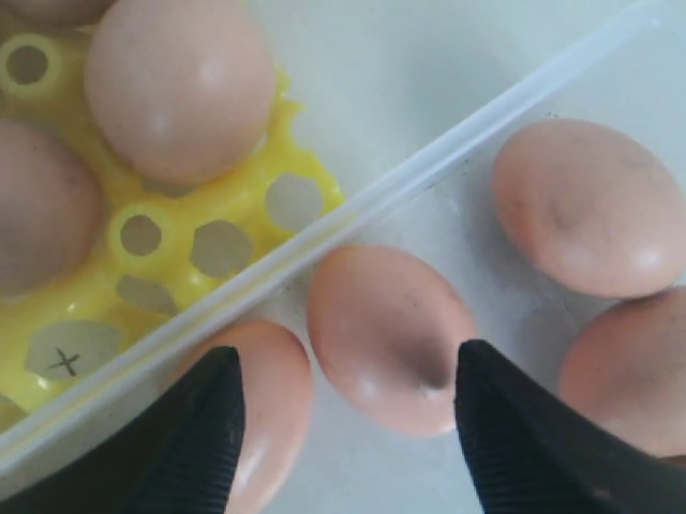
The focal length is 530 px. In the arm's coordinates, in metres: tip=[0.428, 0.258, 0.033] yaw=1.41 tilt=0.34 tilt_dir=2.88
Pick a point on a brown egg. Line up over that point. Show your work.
Brown egg: pixel (592, 206)
Going straight down, the gripper lands at: (344, 372)
Error right in the picture ≈ 0.062 m
Error up in the picture ≈ 0.042 m
Picture right, in the arm's axes = (cos(yaw), sin(yaw)) = (cos(1.41), sin(1.41)) = (0.160, 0.987)
Picture up, in the arm's axes = (-sin(yaw), cos(yaw)) = (-0.987, 0.160)
Move = error right × picture right + error up × picture up = 0.062 × (0.160, 0.987) + 0.042 × (-0.987, 0.160) = (-0.032, 0.068) m
Target = tip + move = (0.428, 0.258) + (-0.032, 0.068) = (0.396, 0.326) m
Length of the move = √((-0.032)² + 0.068²) = 0.075 m
Lined up before moving (within 0.02 m)? 0.075 ≥ 0.02, so no
